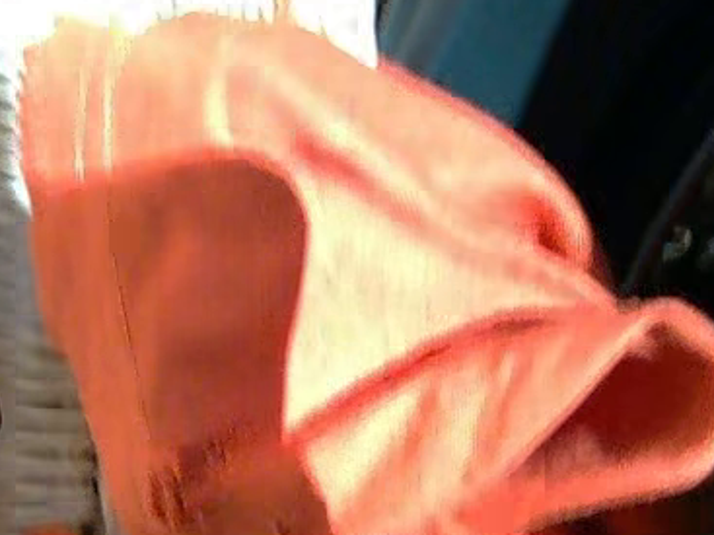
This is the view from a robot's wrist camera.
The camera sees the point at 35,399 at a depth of 6.6 inches.
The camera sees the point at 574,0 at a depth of 5.2 inches.
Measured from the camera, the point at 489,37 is 5.3 inches away.
